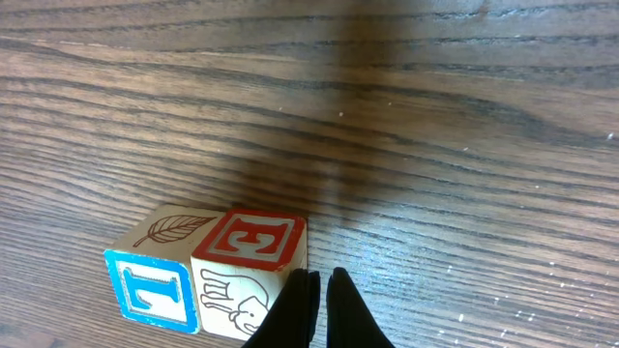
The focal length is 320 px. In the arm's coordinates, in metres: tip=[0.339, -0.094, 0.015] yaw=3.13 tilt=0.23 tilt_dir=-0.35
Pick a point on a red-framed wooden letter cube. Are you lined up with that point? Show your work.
Red-framed wooden letter cube: pixel (253, 241)
Spot straight below the gripper: (320, 245)
Error right in the picture ≈ -0.018 m
Error up in the picture ≈ 0.011 m
Picture right, in the arm's axes = (cos(yaw), sin(yaw)) = (cos(3.13), sin(3.13)) = (-1.000, 0.012)
Picture up, in the arm's axes = (-sin(yaw), cos(yaw)) = (-0.012, -1.000)
Move = error right × picture right + error up × picture up = -0.018 × (-1.000, 0.012) + 0.011 × (-0.012, -1.000) = (0.018, -0.011) m
Goal = tip + move = (0.339, -0.094) + (0.018, -0.011) = (0.357, -0.105) m
Length of the move = √(0.018² + (-0.011)²) = 0.021 m
Lined up (within 0.02 m)? 0.021 ≥ 0.02, so no
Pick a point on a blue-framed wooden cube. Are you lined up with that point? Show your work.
Blue-framed wooden cube: pixel (155, 296)
Spot straight below the gripper: (320, 245)
Error right in the picture ≈ -0.048 m
Error up in the picture ≈ -0.008 m
Picture right, in the arm's axes = (cos(yaw), sin(yaw)) = (cos(3.13), sin(3.13)) = (-1.000, 0.012)
Picture up, in the arm's axes = (-sin(yaw), cos(yaw)) = (-0.012, -1.000)
Move = error right × picture right + error up × picture up = -0.048 × (-1.000, 0.012) + (-0.008) × (-0.012, -1.000) = (0.048, 0.007) m
Goal = tip + move = (0.339, -0.094) + (0.048, 0.007) = (0.387, -0.087) m
Length of the move = √(0.048² + 0.007²) = 0.049 m
Lined up (within 0.02 m)? 0.049 ≥ 0.02, so no
